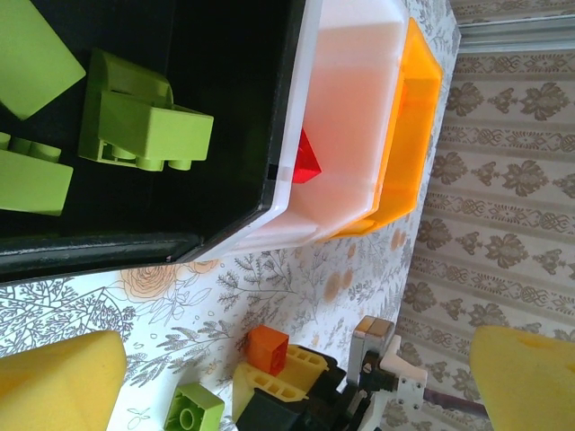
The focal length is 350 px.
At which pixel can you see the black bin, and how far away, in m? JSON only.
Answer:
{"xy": [109, 250], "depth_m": 0.140}

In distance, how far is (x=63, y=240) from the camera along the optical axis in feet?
0.403

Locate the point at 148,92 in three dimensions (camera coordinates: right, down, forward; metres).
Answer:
(-0.064, -0.056, 0.157)

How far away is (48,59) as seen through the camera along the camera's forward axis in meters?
0.128

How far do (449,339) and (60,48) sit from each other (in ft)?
2.597

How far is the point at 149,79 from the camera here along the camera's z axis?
0.517 feet

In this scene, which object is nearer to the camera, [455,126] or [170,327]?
[170,327]

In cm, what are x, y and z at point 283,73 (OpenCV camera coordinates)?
(-0.3, -6.0, 14.8)

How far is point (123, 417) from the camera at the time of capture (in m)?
0.213

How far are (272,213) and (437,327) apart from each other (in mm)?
693

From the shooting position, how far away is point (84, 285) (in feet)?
0.580

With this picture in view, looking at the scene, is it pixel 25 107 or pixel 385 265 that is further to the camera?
pixel 385 265

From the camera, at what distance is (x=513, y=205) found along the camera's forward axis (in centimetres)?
65.8

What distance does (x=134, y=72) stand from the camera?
15.1 cm

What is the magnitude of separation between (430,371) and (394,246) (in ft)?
1.106

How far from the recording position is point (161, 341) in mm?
225

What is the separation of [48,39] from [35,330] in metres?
0.127

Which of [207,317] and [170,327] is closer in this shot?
[170,327]
